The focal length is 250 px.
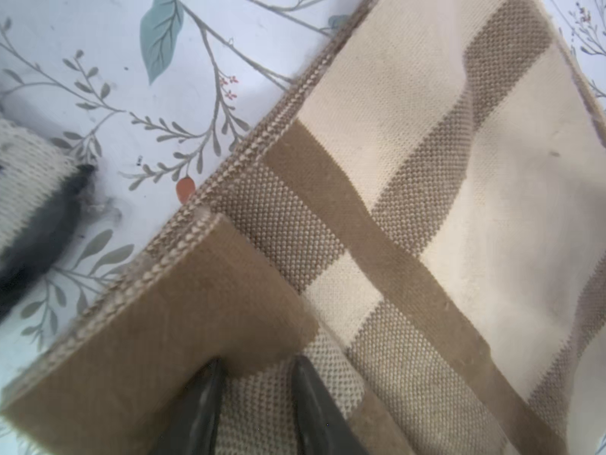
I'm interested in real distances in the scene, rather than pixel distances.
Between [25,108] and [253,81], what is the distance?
0.285 ft

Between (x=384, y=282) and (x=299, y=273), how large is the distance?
0.043 metres

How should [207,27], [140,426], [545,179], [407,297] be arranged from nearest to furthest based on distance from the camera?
[140,426] < [207,27] < [407,297] < [545,179]

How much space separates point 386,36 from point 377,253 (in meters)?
0.094

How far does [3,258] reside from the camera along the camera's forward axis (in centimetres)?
6.8

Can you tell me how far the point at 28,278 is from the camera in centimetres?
7.3

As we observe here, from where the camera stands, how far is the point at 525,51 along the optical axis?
152 millimetres

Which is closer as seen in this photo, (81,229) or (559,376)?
(81,229)

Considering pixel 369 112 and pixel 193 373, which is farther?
pixel 369 112

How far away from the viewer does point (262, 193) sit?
0.101 metres

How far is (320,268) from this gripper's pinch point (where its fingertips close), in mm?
43

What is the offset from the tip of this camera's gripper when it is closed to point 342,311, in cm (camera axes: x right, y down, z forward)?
(3.2, -1.5, 2.1)

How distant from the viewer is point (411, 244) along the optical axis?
128mm

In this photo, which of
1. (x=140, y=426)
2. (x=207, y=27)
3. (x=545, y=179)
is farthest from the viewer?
(x=545, y=179)

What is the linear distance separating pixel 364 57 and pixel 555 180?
128 mm

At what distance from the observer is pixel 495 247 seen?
0.501 feet

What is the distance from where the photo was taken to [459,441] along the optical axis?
141 millimetres

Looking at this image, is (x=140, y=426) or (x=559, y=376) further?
(x=559, y=376)

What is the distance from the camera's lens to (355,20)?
4.81 inches

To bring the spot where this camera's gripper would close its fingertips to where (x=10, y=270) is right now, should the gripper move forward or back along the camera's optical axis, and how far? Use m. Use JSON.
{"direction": "back", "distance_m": 0.026}

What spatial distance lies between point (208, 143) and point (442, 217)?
113 millimetres

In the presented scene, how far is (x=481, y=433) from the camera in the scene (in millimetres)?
147

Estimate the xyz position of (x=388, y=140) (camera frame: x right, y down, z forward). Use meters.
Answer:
(0.038, -0.038, 0.125)

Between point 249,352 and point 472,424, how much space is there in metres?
0.132

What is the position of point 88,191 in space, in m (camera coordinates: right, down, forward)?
(-0.080, -0.013, 0.084)

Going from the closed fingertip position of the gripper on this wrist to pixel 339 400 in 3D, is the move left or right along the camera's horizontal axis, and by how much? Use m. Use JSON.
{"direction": "right", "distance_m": 0.028}

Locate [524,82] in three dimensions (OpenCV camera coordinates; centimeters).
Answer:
(11.4, -7.1, 15.3)
